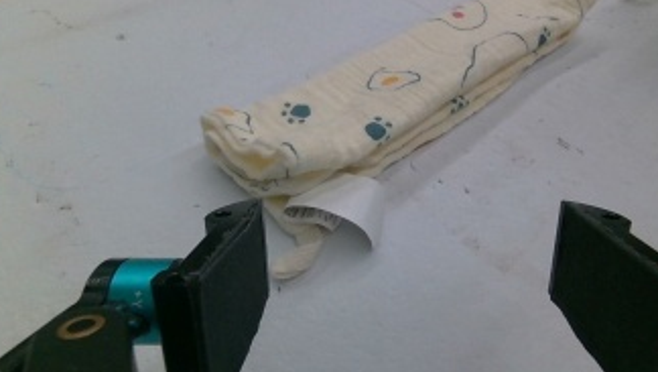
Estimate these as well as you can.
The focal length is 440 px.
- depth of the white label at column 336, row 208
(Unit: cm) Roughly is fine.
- 18 cm
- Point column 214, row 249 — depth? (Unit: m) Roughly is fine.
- 0.08 m
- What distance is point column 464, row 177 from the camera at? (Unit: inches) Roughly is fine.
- 9 in
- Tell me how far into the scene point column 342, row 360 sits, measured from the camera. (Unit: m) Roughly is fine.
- 0.16 m
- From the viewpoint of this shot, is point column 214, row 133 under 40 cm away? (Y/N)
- Y
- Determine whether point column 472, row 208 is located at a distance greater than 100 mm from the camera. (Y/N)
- Y
